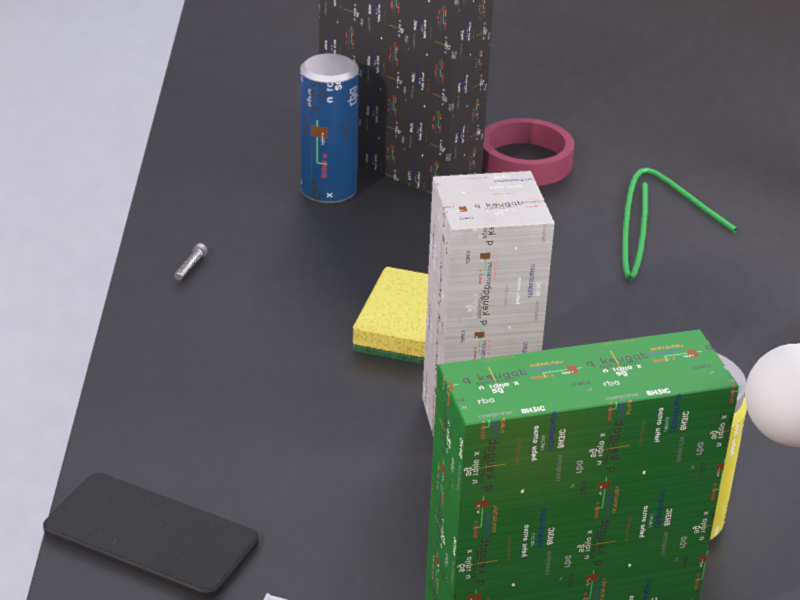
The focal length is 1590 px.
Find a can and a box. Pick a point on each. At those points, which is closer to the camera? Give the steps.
Can: pixel (329, 128), depth ~ 144.4 cm
Box: pixel (485, 271), depth ~ 110.8 cm
Depths: 110.8 < 144.4
Answer: box
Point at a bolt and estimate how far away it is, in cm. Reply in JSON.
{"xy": [191, 261], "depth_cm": 139.2}
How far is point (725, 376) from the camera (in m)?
0.944
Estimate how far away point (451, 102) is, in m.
1.444
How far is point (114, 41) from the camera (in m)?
3.489
